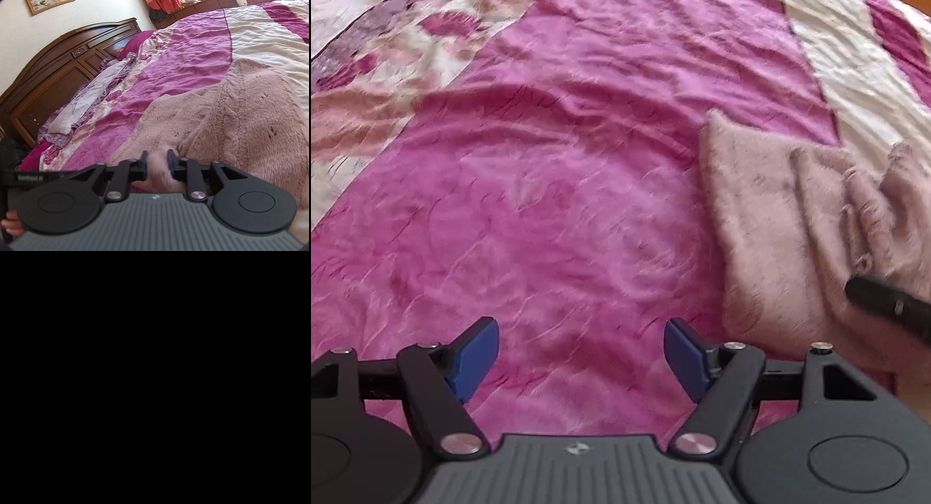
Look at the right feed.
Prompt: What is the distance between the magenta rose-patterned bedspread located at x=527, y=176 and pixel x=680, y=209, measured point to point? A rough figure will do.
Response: roughly 11 centimeters

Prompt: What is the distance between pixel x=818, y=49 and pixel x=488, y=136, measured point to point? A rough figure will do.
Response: roughly 59 centimeters

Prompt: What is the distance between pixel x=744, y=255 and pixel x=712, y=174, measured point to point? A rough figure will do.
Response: roughly 8 centimeters

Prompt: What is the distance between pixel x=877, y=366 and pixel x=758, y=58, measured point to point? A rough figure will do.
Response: roughly 43 centimeters

